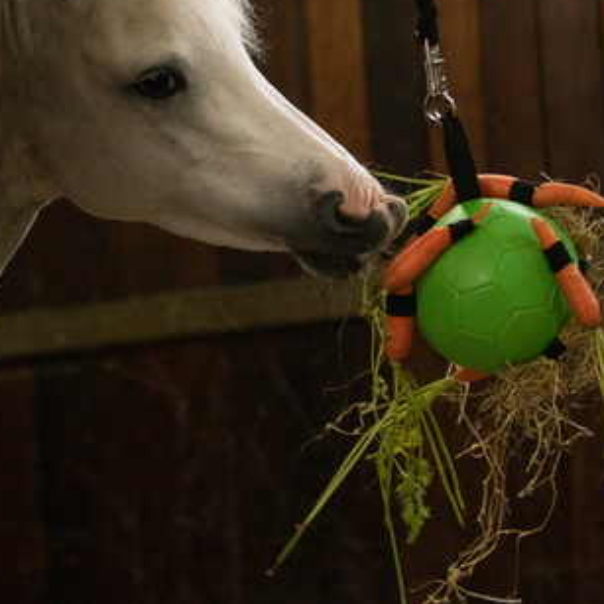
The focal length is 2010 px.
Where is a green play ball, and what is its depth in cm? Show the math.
Position in the image: (492, 290)
Endpoints: (473, 368), (514, 203)
Size in the image = √((514 - 473)² + (368 - 203)²) = 170 px
True size ≈ 17.3 cm
Depth = focal length · true size / size in the image = 2010 · 17.3 / 170 = 204.5 cm
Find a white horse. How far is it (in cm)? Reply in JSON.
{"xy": [89, 130], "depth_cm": 228.7}
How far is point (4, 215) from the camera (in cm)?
236.2
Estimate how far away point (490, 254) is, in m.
2.049
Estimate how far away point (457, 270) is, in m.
2.056
